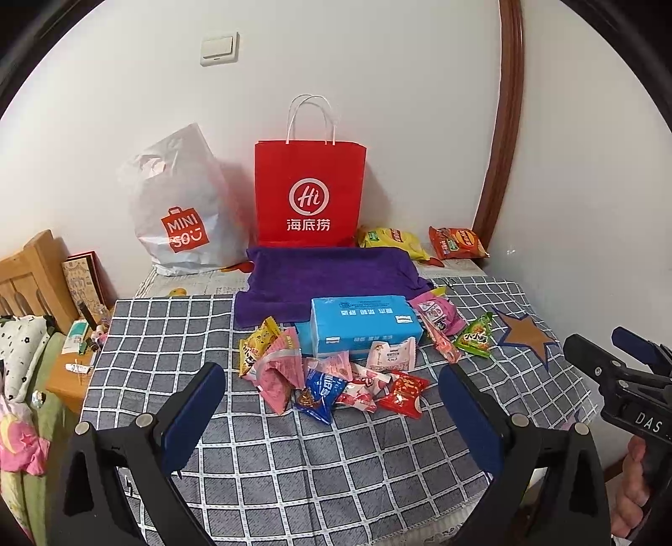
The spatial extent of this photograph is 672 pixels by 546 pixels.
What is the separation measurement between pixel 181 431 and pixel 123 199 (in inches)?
28.63

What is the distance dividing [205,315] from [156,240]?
222mm

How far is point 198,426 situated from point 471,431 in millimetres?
96

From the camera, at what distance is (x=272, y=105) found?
46.1 cm

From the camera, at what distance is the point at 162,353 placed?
34.0cm

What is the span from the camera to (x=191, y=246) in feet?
1.576

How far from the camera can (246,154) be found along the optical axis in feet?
1.708

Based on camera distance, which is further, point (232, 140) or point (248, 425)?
point (232, 140)

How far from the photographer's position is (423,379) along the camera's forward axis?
0.339 m

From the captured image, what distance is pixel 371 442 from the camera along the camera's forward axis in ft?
0.872

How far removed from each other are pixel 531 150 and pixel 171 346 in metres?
0.974

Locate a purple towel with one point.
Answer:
(332, 273)

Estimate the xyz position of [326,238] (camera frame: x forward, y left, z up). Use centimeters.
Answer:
(58.3, 1.0, 12.3)

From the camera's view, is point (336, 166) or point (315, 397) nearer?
point (315, 397)

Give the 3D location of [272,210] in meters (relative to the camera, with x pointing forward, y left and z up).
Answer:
(0.525, 0.125, 0.175)

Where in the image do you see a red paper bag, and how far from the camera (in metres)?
(309, 189), 0.510 metres

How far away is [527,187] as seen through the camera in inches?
21.22

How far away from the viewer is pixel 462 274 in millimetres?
626

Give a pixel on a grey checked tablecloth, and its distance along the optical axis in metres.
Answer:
(294, 471), 0.227 metres

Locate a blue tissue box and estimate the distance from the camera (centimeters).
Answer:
(363,326), 35.5 centimeters
